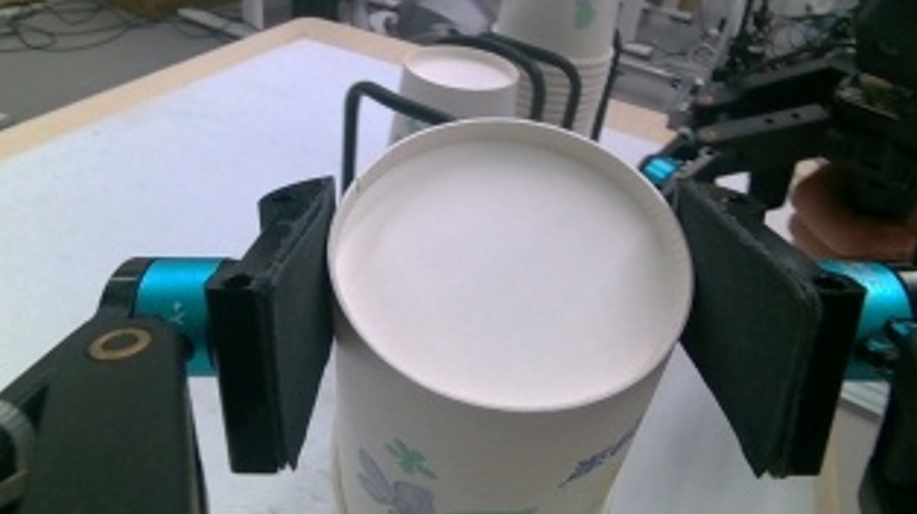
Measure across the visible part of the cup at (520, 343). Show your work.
True size: about 4.5 cm
Opposite edges: (337, 343), (676, 343)
Size in the image = 676 - 337 = 339 px
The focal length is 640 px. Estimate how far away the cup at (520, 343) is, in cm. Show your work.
Distance = focal length * true size / size in the image = 640 * 4.5 / 339 = 8.5 cm
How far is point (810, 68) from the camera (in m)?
0.243
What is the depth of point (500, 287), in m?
0.087
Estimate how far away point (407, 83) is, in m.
0.284
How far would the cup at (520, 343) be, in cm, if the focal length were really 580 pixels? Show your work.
Distance = focal length * true size / size in the image = 580 * 4.5 / 339 = 7.7 cm
